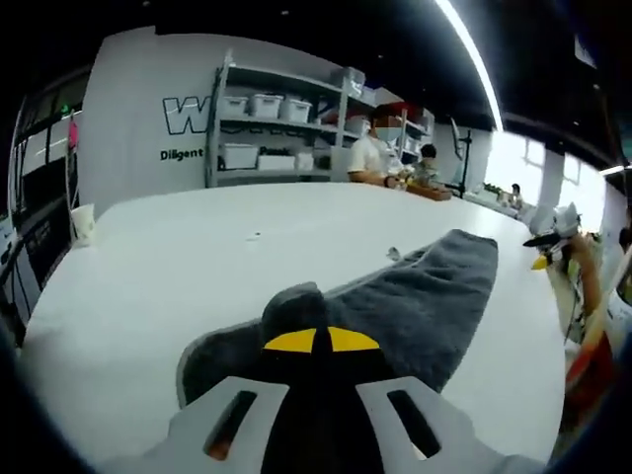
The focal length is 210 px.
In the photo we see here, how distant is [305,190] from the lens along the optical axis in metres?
0.922

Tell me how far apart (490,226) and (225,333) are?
1.050 m

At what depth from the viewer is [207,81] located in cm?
169.9

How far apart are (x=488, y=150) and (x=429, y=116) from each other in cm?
182.6

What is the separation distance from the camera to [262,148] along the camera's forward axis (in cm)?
252.6

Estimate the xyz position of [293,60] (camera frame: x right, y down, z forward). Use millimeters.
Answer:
(-371, -2500, 2163)

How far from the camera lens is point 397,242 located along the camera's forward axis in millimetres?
445

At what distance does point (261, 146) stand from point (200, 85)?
1.199 meters

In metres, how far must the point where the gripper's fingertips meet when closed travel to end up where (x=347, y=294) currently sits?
0.129

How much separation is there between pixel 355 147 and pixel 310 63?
2.130 m

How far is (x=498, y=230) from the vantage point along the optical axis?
694 millimetres

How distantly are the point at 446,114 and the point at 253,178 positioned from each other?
16.851ft

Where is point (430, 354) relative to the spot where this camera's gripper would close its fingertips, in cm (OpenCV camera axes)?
(10.8, 6.2, 3.4)

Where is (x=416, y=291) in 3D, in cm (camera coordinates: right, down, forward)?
(13.0, 7.4, 25.6)

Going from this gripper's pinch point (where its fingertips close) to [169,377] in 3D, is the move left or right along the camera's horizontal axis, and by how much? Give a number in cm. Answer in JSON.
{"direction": "left", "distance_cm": 12.5}

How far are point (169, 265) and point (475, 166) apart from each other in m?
6.093

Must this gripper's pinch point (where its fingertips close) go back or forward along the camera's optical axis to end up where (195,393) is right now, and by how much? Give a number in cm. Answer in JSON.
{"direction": "back", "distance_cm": 2.0}

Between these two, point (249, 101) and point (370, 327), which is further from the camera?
point (249, 101)

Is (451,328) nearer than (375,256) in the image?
Yes

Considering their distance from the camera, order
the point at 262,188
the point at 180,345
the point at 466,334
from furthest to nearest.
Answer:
the point at 262,188 → the point at 466,334 → the point at 180,345

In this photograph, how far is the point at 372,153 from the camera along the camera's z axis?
1.452 meters

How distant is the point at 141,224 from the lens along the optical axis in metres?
0.393

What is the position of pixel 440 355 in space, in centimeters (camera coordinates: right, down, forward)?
(11.7, 11.4, 15.3)

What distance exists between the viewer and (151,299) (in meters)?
0.190

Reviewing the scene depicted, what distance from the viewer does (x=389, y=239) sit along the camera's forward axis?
0.455 m

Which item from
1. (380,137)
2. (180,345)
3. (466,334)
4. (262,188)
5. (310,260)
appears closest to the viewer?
(180,345)

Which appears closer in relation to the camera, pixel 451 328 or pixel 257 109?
pixel 451 328
